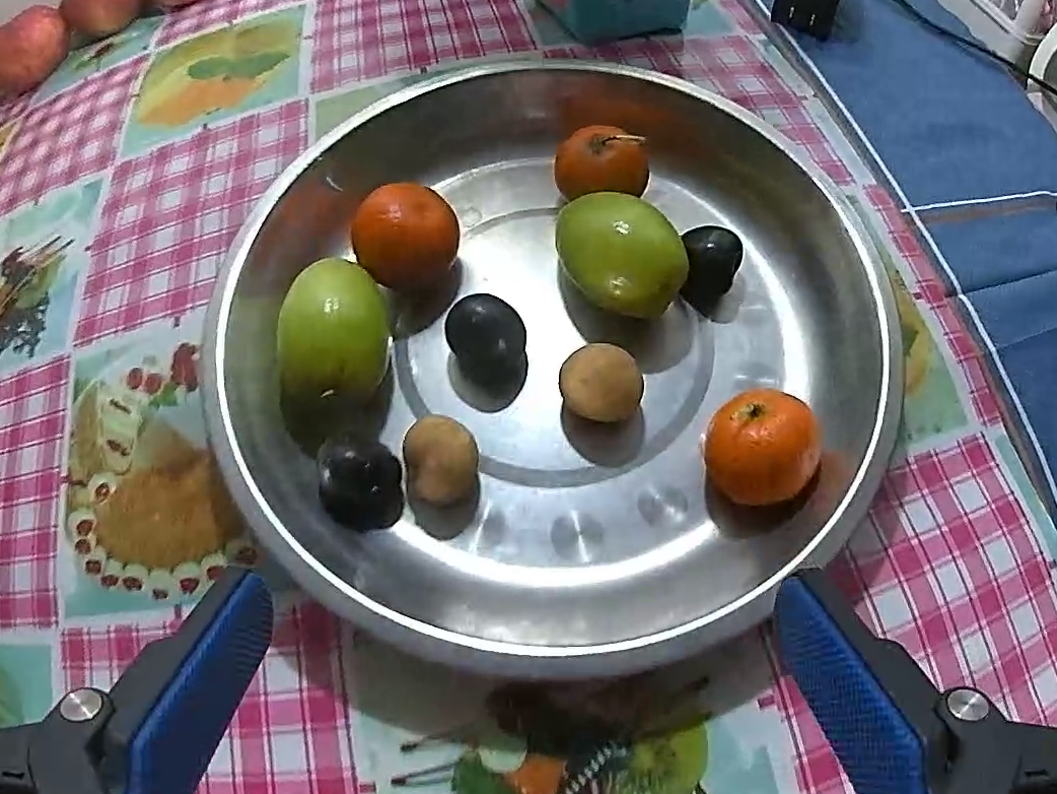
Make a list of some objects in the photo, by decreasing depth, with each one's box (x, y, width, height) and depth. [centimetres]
1. black plum: [681, 225, 63, 86], 20.7 cm
2. black plum: [444, 293, 82, 92], 19.8 cm
3. green fruit: [555, 192, 134, 127], 19.4 cm
4. round metal tray: [204, 63, 698, 614], 18.8 cm
5. green fruit: [276, 258, 114, 141], 18.6 cm
6. black plum: [316, 435, 88, 96], 18.0 cm

